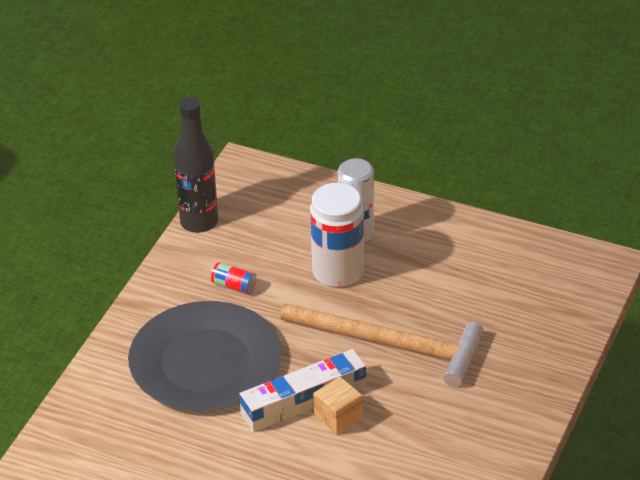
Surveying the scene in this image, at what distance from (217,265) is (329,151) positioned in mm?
1317

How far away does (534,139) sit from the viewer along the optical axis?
453.9cm

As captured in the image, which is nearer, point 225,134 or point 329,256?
point 329,256

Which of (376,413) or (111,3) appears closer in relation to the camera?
(376,413)

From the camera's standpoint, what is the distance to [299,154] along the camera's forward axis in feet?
14.83

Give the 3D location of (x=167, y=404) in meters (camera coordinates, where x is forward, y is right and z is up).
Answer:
(3.055, -0.215, -0.232)

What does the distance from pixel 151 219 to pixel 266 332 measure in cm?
126.3

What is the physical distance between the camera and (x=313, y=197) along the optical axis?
3.17 meters

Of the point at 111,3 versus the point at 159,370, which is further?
the point at 111,3

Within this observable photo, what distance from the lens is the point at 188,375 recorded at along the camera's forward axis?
122.50 inches

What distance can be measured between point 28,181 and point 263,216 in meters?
1.23

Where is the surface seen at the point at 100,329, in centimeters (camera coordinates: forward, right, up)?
(319.1, -32.3, -13.2)

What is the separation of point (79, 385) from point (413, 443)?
1.610 ft

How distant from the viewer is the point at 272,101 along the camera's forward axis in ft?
15.27

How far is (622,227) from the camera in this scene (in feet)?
14.20

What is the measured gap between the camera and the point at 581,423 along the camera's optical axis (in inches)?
155.13

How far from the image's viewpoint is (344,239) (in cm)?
317.6
